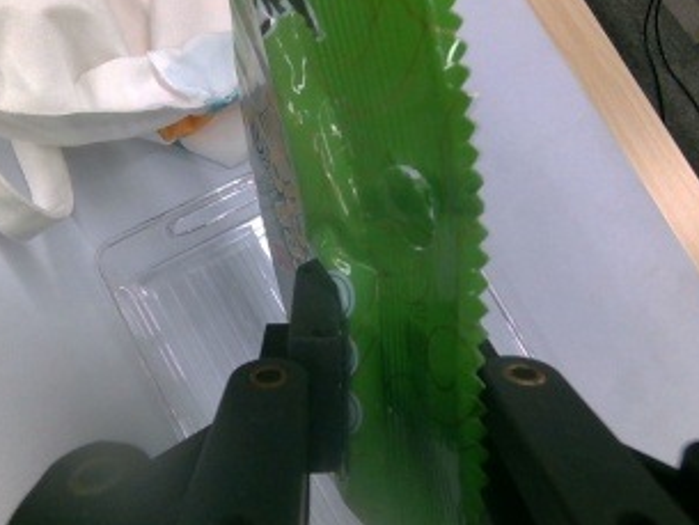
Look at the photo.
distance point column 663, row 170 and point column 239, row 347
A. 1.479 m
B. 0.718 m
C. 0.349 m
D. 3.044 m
C. 0.349 m
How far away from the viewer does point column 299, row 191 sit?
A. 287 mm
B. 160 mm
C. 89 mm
C. 89 mm
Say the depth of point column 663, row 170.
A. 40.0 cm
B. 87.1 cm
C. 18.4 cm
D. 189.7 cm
A. 40.0 cm
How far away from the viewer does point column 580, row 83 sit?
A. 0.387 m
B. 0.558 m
A. 0.387 m
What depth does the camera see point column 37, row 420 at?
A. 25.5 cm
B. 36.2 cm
A. 25.5 cm
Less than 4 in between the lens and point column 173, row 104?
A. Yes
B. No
B. No
